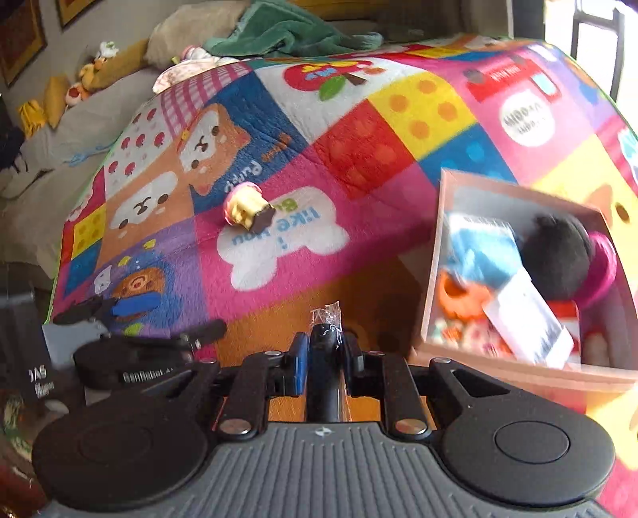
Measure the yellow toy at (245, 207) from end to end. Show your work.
Physical span ≈ 6.0 cm
Edges: (231, 189), (263, 230)
Apparent span = √((263 − 231)² + (230 − 189)²) = 52 px
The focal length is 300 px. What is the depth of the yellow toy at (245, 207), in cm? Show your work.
Distance = focal length × physical span / apparent span = 300 × 6.0 / 52 = 34.6 cm
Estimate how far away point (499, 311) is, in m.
0.17
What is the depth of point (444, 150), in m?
0.31
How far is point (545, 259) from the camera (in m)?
0.20
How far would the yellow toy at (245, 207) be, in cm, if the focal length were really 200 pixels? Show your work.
Distance = focal length × physical span / apparent span = 200 × 6.0 / 52 = 23.1 cm
